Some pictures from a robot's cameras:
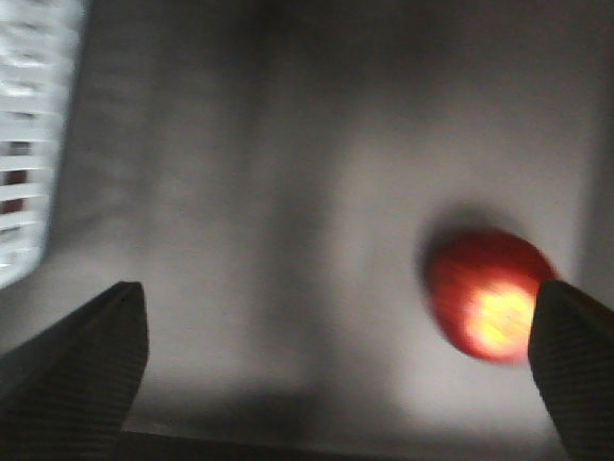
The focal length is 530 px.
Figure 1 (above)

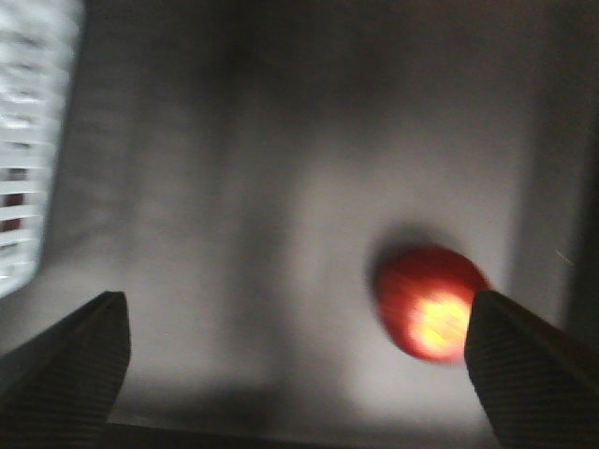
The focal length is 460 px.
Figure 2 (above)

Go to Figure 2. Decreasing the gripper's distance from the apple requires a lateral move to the right.
